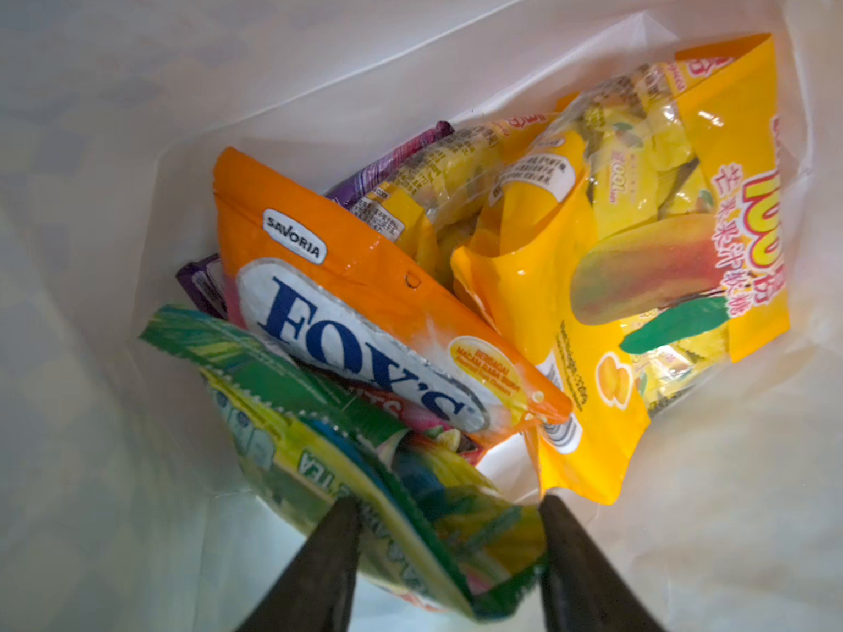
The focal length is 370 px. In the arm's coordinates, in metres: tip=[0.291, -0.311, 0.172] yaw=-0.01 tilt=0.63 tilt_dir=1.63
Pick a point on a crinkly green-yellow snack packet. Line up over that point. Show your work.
Crinkly green-yellow snack packet: pixel (337, 467)
Spot straight below the gripper: (440, 520)
Gap right in the image ≈ -0.026 m
Gap up in the image ≈ 0.013 m
Image right, in the arm's axes = (cos(yaw), sin(yaw)) = (cos(-0.01), sin(-0.01)) = (1.000, -0.010)
Image up, in the arm's axes = (-sin(yaw), cos(yaw)) = (0.010, 1.000)
Move = gap right · image right + gap up · image up = -0.026 · (1.000, -0.010) + 0.013 · (0.010, 1.000) = (-0.026, 0.013) m
Target = tip + move = (0.291, -0.311) + (-0.026, 0.013) = (0.265, -0.298) m
Distance to move = √((-0.026)² + 0.013²) = 0.029 m
Lined up already (within 0.02 m)? 0.029 ≥ 0.02, so no
